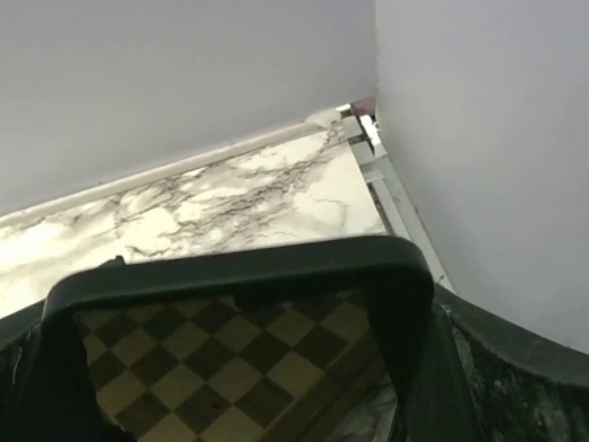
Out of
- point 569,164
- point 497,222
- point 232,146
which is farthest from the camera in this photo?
point 232,146

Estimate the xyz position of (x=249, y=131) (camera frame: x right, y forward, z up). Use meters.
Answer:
(-0.038, 0.431, 0.075)

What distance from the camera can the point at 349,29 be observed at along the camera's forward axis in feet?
1.22

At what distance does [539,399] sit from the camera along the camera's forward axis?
0.06 meters

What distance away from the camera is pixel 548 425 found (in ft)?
0.20

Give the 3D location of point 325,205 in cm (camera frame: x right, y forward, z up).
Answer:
(2.3, 38.7, 1.2)

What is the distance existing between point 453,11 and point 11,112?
0.29 m

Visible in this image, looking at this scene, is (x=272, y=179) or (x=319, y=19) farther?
(x=272, y=179)

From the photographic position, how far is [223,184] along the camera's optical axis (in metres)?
0.41

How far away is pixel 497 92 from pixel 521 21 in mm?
40

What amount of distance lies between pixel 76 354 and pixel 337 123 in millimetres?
347

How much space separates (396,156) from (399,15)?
11.9cm

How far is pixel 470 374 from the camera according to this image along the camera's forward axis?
8.5 centimetres

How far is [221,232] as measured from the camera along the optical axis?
38.6 centimetres

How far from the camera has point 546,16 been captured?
0.605 feet

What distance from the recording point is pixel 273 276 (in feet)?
0.31

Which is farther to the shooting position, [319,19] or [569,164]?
[319,19]
